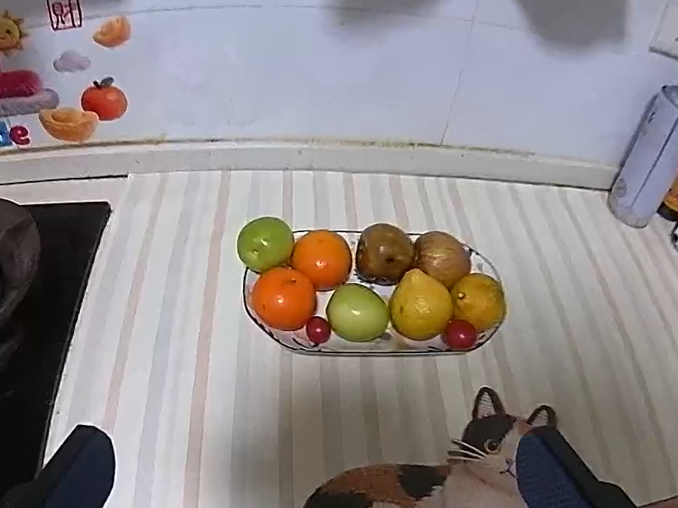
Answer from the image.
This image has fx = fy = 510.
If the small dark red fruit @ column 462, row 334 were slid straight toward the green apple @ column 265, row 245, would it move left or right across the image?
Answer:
Left.
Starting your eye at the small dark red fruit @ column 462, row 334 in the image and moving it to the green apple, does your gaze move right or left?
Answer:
Left.
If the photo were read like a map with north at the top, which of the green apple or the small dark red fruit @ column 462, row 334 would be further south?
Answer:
The small dark red fruit.
